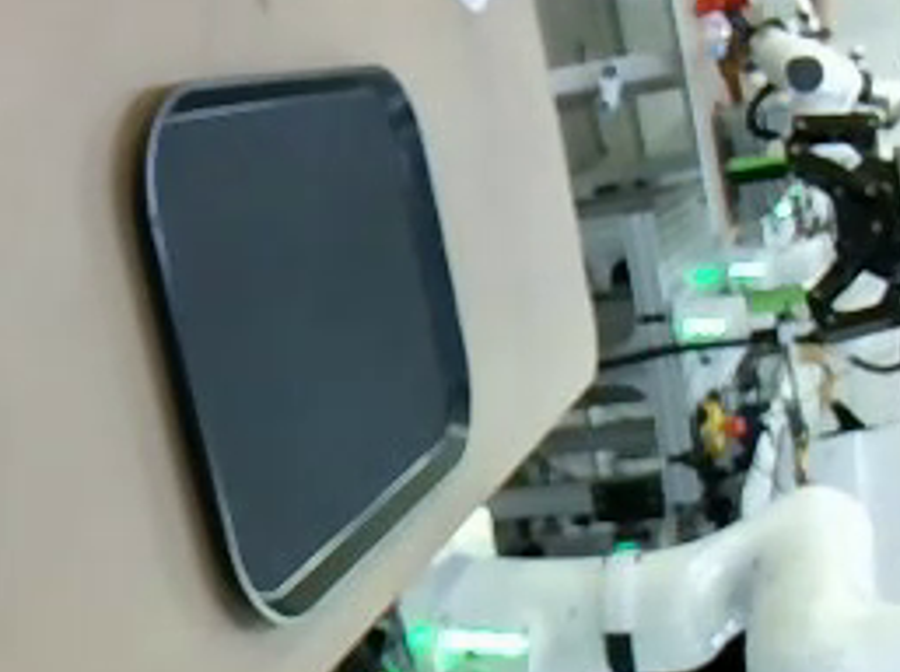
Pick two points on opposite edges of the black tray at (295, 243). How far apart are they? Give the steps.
Real span ≈ 26.2 cm
Edges: (262, 77), (358, 558)
Span in pixels = √((358 − 262)² + (558 − 77)²) = 490 px
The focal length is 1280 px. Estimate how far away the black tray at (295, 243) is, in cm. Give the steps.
Depth = focal length × real span / span in pixels = 1280 × 26.2 / 490 = 68.4 cm
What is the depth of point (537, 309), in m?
1.075
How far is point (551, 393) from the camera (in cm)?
107.9
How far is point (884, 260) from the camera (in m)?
0.723
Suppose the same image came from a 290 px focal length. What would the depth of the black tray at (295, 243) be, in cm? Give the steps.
Depth = focal length × real span / span in pixels = 290 × 26.2 / 490 = 15.5 cm
